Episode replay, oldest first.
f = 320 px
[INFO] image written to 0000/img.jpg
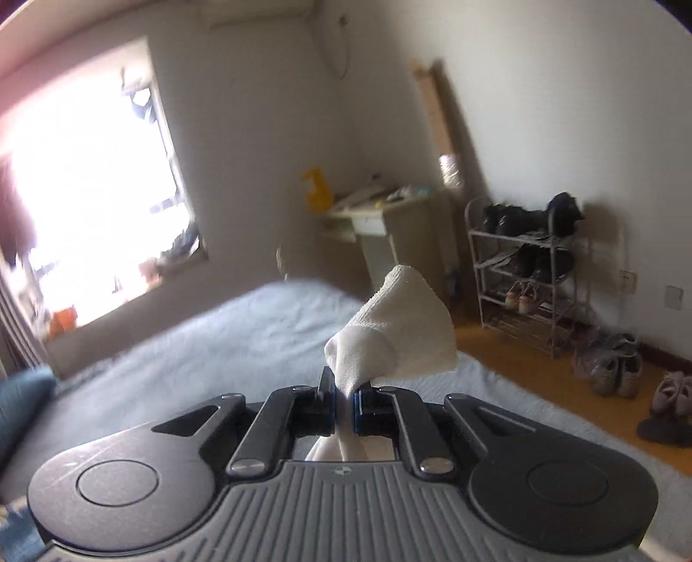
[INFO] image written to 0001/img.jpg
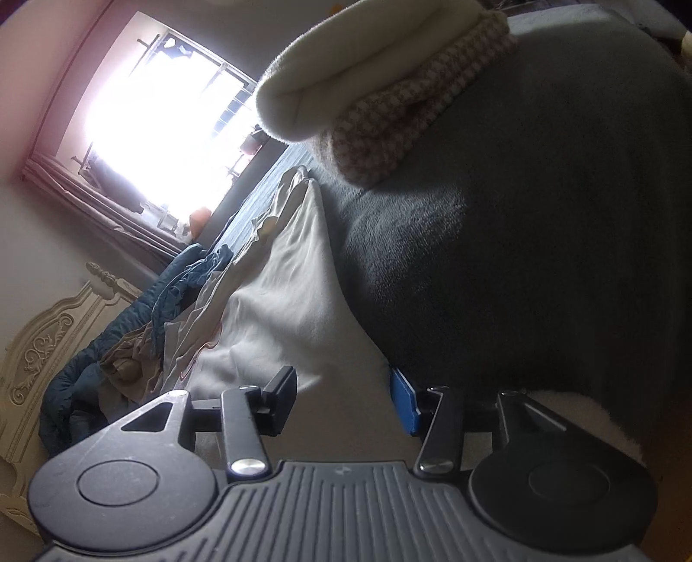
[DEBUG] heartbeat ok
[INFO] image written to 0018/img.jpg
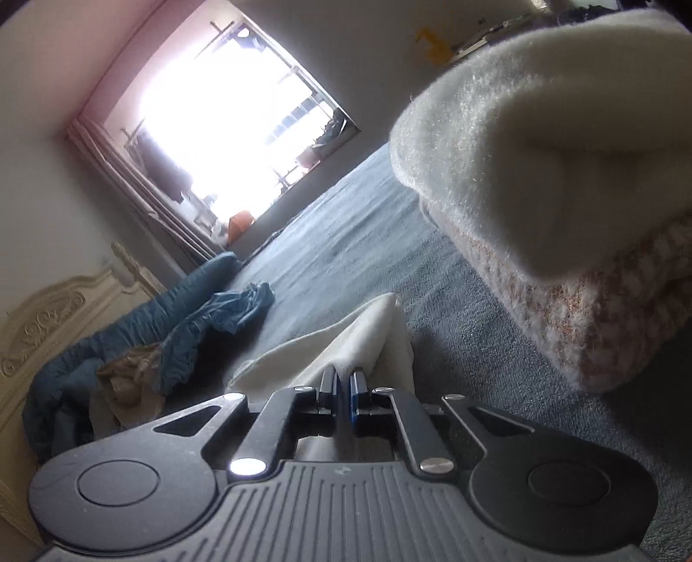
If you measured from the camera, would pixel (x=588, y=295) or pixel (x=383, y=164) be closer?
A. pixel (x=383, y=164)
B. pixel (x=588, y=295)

B

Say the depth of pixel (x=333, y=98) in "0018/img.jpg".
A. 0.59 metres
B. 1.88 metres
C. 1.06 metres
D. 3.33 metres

B

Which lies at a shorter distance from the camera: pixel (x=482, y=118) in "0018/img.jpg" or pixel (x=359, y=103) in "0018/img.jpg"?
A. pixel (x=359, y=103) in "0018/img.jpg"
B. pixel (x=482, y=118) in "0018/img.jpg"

B

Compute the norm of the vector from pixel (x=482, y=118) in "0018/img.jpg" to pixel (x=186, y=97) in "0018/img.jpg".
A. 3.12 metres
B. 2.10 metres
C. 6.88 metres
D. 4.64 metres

A

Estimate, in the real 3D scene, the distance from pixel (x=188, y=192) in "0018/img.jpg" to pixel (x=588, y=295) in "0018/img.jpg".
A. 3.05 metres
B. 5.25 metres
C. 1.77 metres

A

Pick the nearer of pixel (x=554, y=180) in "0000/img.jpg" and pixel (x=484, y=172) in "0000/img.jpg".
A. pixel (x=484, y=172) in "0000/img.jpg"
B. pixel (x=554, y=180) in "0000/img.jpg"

B

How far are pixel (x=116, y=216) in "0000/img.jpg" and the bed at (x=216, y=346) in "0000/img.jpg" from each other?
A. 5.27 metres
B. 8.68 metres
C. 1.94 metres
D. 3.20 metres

C

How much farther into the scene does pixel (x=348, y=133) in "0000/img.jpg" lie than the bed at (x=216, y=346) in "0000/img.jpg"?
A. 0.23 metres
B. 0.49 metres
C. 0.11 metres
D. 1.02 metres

D

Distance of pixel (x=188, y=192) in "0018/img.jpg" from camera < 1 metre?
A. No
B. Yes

A

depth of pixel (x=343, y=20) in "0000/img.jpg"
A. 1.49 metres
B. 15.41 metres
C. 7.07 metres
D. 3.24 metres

A

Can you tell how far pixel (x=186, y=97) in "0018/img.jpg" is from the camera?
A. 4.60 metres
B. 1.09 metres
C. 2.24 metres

C

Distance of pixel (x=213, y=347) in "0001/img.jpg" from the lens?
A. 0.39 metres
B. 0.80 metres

A

